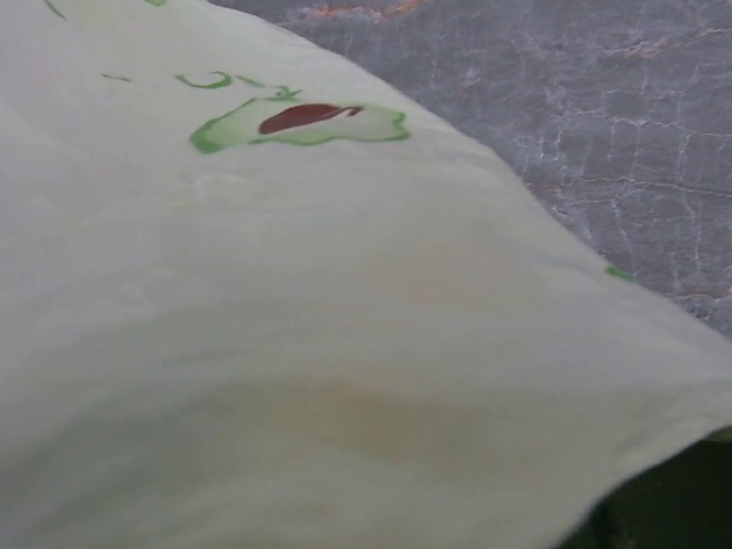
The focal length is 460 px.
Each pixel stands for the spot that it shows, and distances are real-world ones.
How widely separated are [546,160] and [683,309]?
9.1 centimetres

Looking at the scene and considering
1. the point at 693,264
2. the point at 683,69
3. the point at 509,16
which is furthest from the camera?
the point at 509,16

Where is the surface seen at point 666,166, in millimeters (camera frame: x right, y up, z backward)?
(141, 51, -211)

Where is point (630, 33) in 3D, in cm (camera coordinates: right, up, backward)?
(13.6, 12.4, -23.1)

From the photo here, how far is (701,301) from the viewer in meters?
0.195

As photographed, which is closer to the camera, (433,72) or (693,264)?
(693,264)

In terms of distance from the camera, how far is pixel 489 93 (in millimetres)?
240

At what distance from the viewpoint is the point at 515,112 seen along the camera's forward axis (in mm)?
235

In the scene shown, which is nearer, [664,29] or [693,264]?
[693,264]

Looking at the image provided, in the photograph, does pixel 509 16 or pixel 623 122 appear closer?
pixel 623 122

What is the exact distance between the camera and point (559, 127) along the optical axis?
0.746ft

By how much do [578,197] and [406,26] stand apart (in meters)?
0.141

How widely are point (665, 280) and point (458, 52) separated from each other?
0.517ft

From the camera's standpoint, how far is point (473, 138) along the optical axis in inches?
9.27

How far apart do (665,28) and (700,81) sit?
0.035m

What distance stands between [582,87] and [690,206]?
78mm

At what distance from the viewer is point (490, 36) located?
0.815ft

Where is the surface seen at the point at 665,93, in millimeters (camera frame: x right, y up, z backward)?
(146, 88, -220)

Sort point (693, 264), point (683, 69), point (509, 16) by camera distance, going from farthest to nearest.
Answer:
point (509, 16), point (683, 69), point (693, 264)

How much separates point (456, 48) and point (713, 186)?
0.478ft

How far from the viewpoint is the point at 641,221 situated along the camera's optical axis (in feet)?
0.682

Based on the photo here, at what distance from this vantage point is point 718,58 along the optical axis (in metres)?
0.218

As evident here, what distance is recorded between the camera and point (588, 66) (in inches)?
9.13
